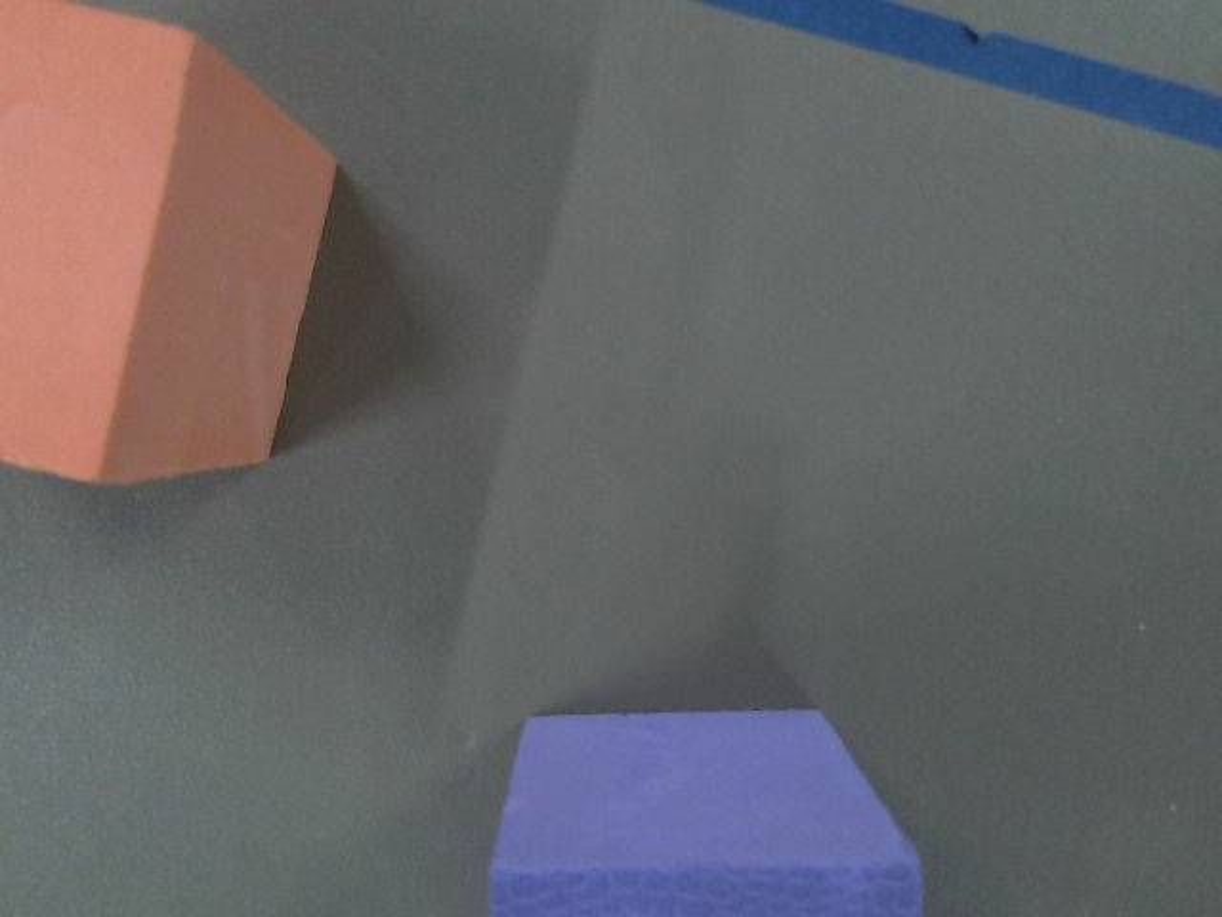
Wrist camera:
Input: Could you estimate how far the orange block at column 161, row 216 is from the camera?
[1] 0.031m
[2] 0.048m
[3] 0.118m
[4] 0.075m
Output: 3
